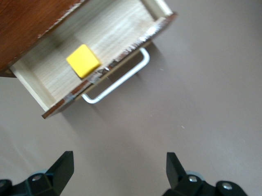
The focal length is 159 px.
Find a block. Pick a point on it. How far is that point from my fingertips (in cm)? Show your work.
Where the fingertips would meet: at (121, 156), depth: about 16.4 cm
Block: at (82, 61), depth: about 31.4 cm
Forward = object depth - fingertip depth = 31.4 - 16.4 = 15.0 cm
Right of the fingertips: about -8.7 cm
Down from the fingertips: about -13.5 cm
Distance = sqrt(forward^2 + right^2 + down^2) = sqrt(15.0^2 + (-8.7)^2 + (-13.5)^2) = 22.0 cm
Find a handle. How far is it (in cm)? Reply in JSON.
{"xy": [119, 81], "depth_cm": 33.9}
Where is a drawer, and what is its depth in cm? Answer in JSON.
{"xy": [119, 33], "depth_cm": 35.2}
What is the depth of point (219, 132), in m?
0.487
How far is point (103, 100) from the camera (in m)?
0.495
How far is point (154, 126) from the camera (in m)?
0.494
